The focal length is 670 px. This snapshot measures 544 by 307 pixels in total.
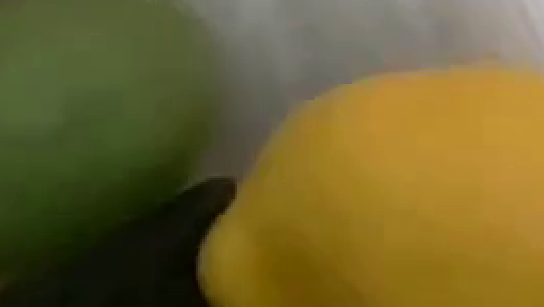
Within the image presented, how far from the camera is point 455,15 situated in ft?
0.434

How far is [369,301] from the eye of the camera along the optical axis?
8.6 centimetres

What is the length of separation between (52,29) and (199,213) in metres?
0.038

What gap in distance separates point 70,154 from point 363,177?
0.045 m

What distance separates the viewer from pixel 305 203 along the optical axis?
8.9 centimetres

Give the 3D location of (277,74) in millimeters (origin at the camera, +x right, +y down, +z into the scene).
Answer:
(1, -17, 140)

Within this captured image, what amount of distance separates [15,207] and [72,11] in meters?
0.031

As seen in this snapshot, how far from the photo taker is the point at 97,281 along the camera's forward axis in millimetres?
75

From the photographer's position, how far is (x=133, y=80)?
0.349 feet

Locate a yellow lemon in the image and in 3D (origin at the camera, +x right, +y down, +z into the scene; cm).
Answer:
(434, 234), at (2.1, 1.1, 8.6)

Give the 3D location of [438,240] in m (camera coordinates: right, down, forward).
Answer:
(0.022, 0.011, 0.086)

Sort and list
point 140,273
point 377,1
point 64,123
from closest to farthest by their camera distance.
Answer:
point 140,273 < point 64,123 < point 377,1

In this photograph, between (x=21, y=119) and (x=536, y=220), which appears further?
(x=21, y=119)

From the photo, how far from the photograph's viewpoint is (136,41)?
0.352ft

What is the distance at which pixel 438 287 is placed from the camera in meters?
0.086

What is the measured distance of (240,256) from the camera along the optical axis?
9.2 cm

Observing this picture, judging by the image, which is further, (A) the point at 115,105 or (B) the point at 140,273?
(A) the point at 115,105

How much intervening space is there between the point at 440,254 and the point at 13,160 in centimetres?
6.3
